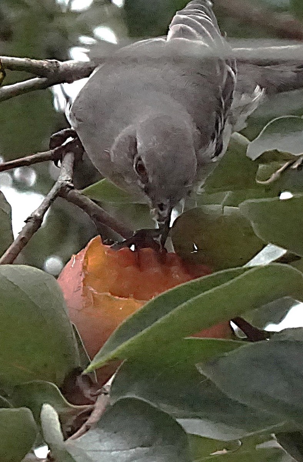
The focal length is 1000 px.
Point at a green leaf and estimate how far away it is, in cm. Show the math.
Pixel: (189, 390)
Endpoints: (124, 362), (281, 424)
Size in the image = √((281 − 124)² + (424 − 362)²) = 169 px
True size ≈ 5.3 cm
Depth = focal length × true size / size in the image = 1000 × 5.3 / 169 = 31.4 cm
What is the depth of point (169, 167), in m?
0.628
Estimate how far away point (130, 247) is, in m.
0.418
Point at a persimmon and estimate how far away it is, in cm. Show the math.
Pixel: (120, 288)
Endpoints: (65, 297), (210, 272)
Size in the image = √((210 − 65)² + (297 − 272)²) = 147 px
True size ≈ 5.8 cm
Depth = focal length × true size / size in the image = 1000 × 5.8 / 147 = 39.5 cm
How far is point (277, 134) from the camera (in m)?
0.358
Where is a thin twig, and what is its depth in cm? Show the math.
Pixel: (96, 212)
Endpoints: (60, 189), (131, 235)
Size in the image = √((131 − 60)² + (235 − 189)²) = 85 px
True size ≈ 3.6 cm
Depth = focal length × true size / size in the image = 1000 × 3.6 / 85 = 42.4 cm
